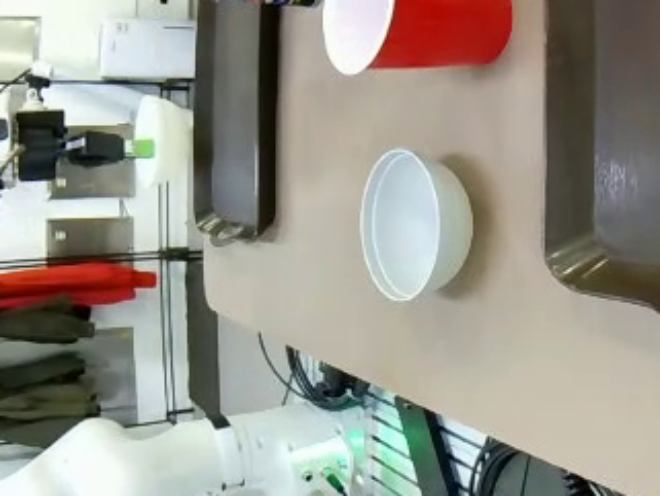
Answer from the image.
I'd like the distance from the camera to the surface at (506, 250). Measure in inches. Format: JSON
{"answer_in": 20.1}

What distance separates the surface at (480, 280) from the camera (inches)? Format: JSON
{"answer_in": 21.3}

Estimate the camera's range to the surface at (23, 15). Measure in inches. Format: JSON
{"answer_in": 133.1}

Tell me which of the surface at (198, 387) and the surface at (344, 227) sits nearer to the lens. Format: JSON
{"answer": "surface at (344, 227)"}

